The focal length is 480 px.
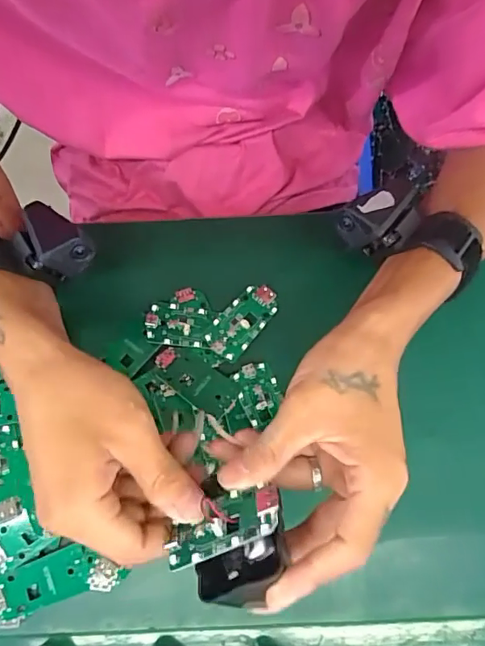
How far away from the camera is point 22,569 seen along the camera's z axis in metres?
0.314

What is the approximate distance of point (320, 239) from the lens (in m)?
0.365

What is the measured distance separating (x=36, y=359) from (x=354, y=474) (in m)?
0.168

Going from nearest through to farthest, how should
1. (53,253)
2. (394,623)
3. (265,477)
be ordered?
1. (265,477)
2. (53,253)
3. (394,623)

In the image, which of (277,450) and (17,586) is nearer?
(277,450)

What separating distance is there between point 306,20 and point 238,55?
0.188 ft

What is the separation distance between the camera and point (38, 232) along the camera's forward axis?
303mm

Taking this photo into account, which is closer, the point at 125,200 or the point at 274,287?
the point at 274,287

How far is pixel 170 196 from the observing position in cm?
45.9

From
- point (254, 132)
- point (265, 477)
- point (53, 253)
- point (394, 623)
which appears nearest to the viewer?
point (265, 477)

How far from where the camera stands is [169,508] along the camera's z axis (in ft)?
0.802

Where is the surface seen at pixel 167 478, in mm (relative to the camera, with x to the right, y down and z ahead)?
(-38, 80, 244)

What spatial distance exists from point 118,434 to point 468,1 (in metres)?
0.287

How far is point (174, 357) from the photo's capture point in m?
0.349

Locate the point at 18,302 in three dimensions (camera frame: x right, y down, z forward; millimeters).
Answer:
(-130, -12, 277)

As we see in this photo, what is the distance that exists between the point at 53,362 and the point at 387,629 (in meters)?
0.278

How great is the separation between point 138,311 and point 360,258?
0.171 metres

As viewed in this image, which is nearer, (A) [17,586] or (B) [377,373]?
(B) [377,373]

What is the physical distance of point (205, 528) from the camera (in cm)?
24.0

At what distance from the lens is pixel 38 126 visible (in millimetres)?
378

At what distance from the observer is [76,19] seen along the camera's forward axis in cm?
27.5

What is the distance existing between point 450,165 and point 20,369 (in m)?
0.322

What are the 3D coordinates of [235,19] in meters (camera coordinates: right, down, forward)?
(-0.004, -0.174, 0.275)
